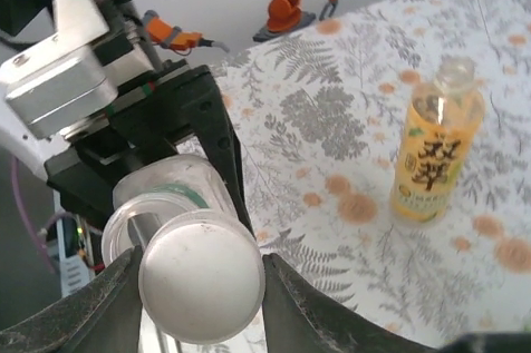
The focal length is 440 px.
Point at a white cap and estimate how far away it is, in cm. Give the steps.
Pixel: (202, 277)
Edges: (188, 213), (214, 342)
Size in pixels = √((214 - 188)² + (342 - 213)²) = 132 px
Real size ≈ 4.0 cm
Distance from the camera = focal length × real size / size in pixels = 440 × 4.0 / 132 = 13.3 cm
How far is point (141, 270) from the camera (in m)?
0.13
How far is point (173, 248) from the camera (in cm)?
13.1
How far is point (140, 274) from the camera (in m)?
0.13
